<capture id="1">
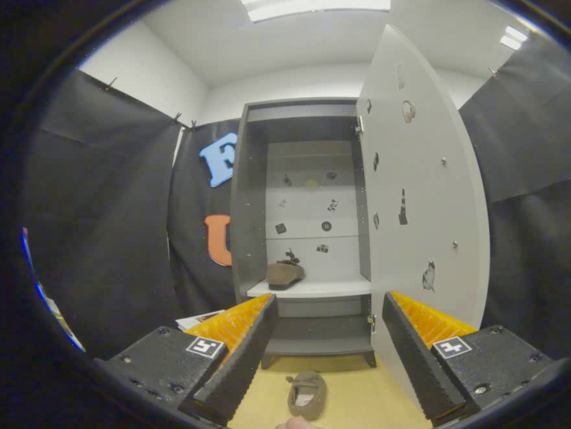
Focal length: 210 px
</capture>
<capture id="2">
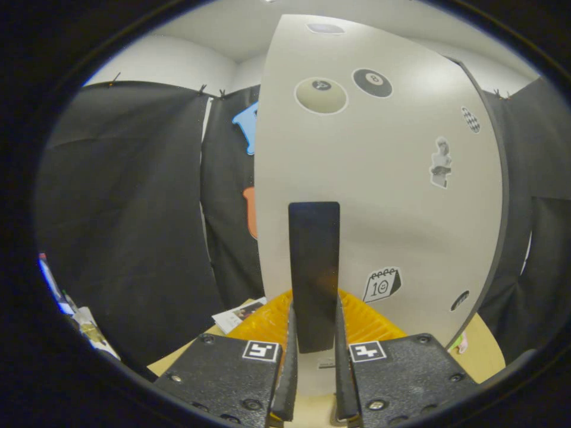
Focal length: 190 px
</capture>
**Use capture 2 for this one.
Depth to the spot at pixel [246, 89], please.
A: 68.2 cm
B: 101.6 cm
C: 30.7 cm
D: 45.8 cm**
B

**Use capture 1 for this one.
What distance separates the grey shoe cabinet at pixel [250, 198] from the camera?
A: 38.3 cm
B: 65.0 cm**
B

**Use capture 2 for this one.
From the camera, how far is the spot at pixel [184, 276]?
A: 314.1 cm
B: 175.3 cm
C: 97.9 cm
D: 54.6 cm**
C

